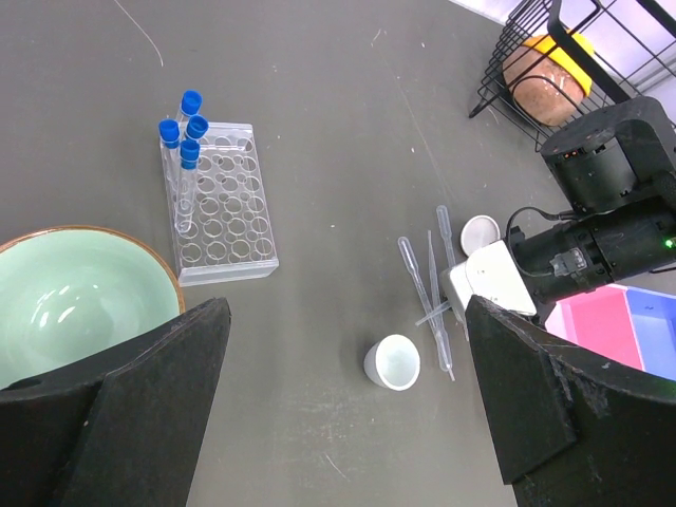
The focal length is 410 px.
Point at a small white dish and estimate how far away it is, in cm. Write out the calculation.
Pixel: (393, 362)
Endpoints: (374, 344), (413, 383)
Apparent span = sqrt((413 - 374)^2 + (383 - 344)^2) = 55 px
Real span: about 4.7 cm
Depth = focal length * real span / apparent span = 410 * 4.7 / 55 = 35.0 cm
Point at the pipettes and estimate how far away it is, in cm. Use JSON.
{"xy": [433, 286], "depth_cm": 44.3}
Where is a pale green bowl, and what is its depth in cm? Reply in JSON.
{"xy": [74, 301], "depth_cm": 27.7}
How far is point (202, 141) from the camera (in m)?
0.364
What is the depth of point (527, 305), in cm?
28.2
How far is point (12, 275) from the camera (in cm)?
24.3
